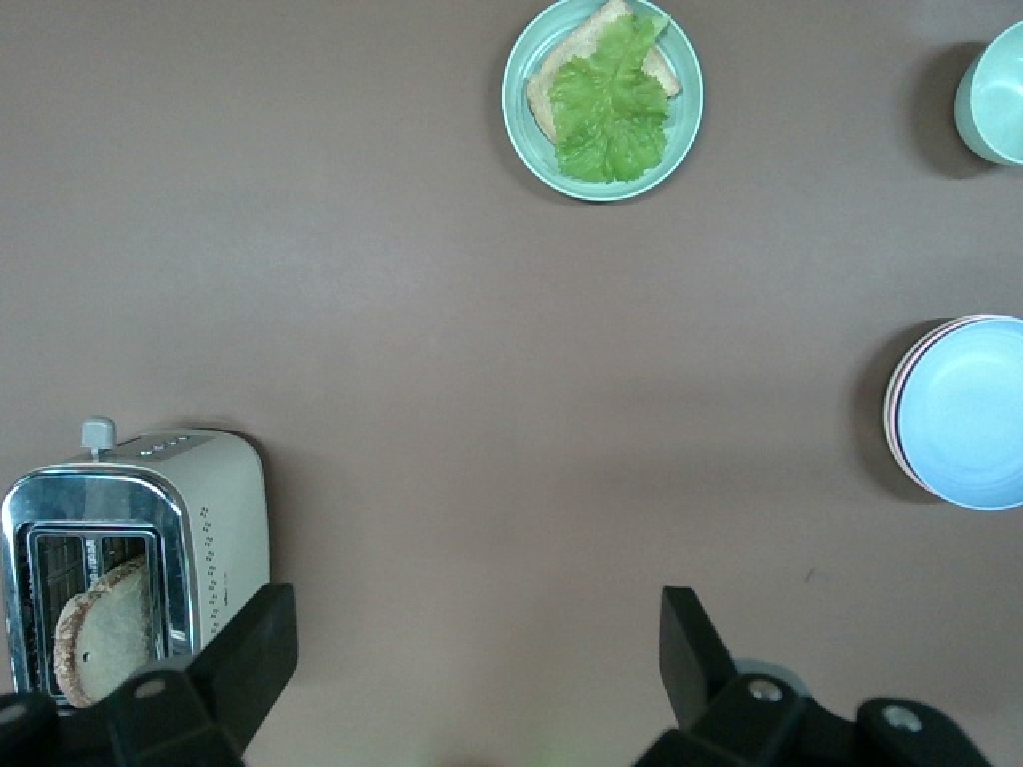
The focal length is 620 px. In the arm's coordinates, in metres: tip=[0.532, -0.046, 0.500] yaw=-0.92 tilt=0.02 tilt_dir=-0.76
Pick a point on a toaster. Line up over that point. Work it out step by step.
Toaster: at (176, 496)
Where the gripper would land: (500, 408)
Offset right in the image ≈ -0.262 m
Offset up in the image ≈ -0.048 m
Image right, in the arm's axes = (cos(yaw), sin(yaw)) = (cos(-0.92), sin(-0.92)) = (0.606, -0.796)
Image up, in the arm's axes = (-sin(yaw), cos(yaw)) = (0.796, 0.606)
Move = offset right × image right + offset up × image up = -0.262 × (0.606, -0.796) + (-0.048) × (0.796, 0.606) = (-0.197, 0.179) m
Goal = tip + move = (0.532, -0.046) + (-0.197, 0.179) = (0.335, 0.133) m
Length of the move = √((-0.197)² + 0.179²) = 0.266 m
Lined up already (within 0.02 m)? 0.266 ≥ 0.02, so no
